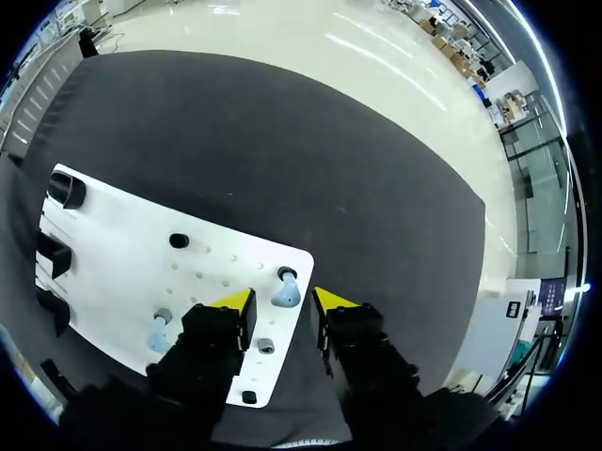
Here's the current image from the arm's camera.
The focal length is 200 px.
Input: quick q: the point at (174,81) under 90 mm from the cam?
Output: no
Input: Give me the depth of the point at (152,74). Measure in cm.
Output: Maybe 14.1 cm.
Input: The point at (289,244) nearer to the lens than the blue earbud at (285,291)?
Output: no
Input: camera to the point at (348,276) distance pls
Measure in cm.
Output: About 16.4 cm from the camera.
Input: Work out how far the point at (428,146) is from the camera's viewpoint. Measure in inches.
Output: 8.9 in.
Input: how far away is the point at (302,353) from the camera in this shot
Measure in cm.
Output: About 14.5 cm from the camera.
